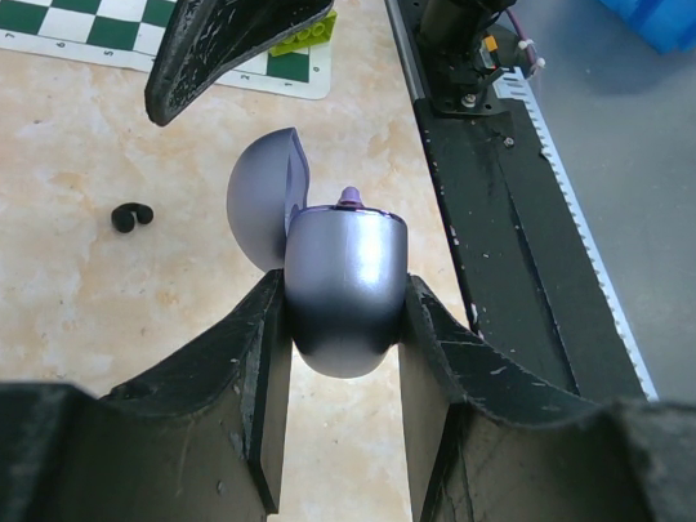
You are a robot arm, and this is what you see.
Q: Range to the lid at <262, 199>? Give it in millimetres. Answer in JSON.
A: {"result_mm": 125}
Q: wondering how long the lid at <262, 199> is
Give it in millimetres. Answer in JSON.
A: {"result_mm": 32}
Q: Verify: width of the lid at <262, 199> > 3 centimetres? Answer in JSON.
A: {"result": false}
